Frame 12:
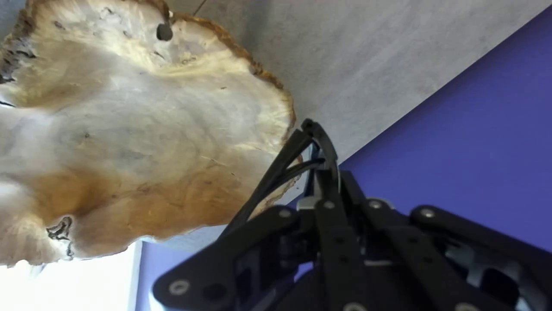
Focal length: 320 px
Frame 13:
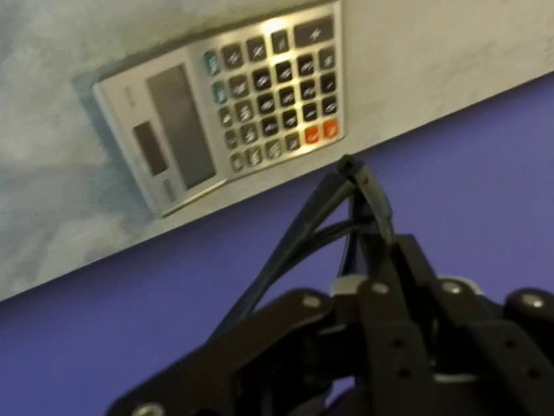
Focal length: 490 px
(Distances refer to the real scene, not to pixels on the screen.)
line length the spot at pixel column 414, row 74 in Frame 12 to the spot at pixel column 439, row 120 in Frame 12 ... 6 cm.
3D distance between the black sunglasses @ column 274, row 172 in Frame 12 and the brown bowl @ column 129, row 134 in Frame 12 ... 16 cm.
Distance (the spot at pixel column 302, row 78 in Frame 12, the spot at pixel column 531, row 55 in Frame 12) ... 21 cm.
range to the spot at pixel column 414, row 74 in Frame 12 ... 30 cm.
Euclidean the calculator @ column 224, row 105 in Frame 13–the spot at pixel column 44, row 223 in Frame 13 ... 14 cm.
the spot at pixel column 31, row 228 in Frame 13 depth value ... 33 cm.
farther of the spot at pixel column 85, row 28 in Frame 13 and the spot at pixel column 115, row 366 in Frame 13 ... The spot at pixel column 115, row 366 in Frame 13.
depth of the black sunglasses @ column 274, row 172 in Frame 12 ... 18 cm.
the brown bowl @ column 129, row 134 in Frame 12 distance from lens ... 27 cm.
